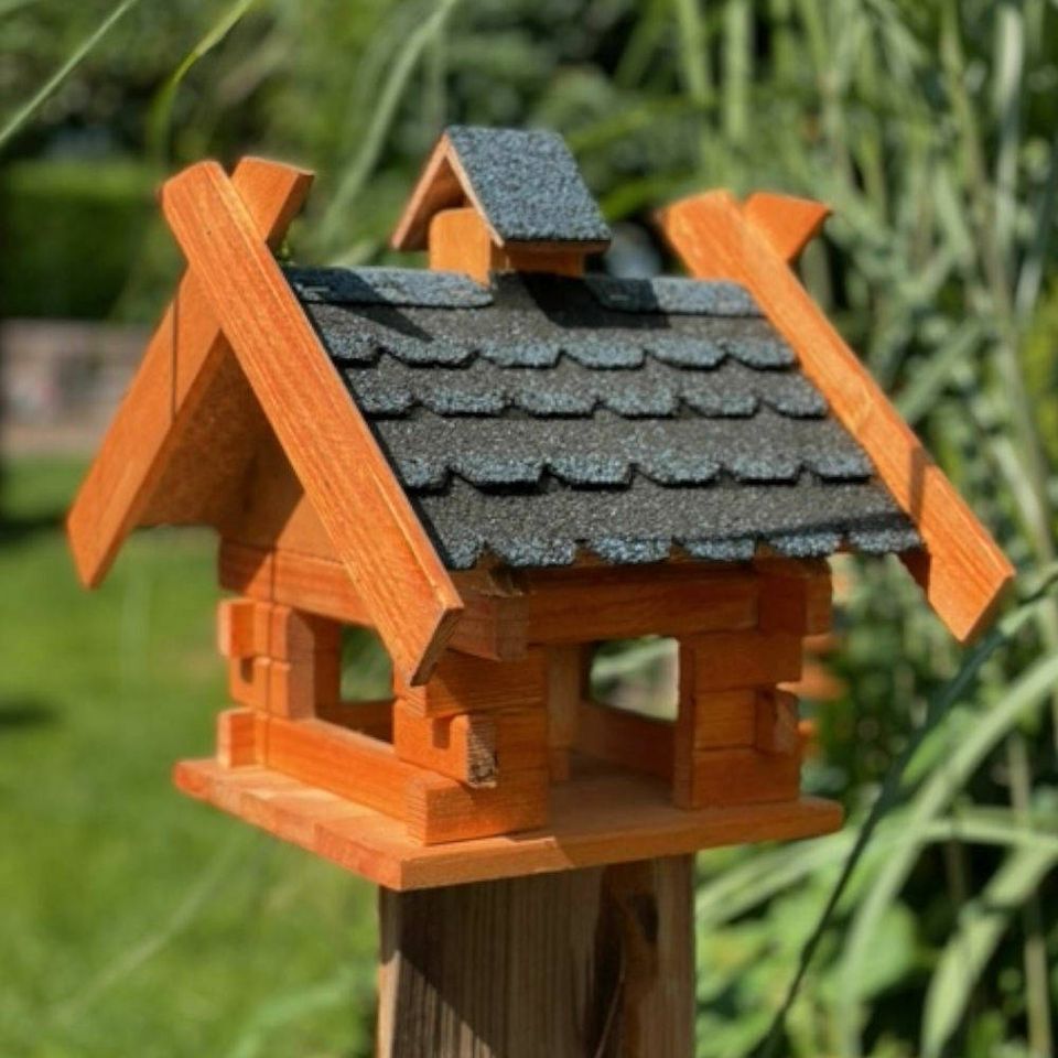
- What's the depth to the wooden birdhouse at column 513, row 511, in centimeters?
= 135.2
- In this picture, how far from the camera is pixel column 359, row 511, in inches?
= 52.4
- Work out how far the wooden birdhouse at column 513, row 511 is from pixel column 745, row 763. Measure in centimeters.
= 21.6
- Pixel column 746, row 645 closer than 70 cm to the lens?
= no
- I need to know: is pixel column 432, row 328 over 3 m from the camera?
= no
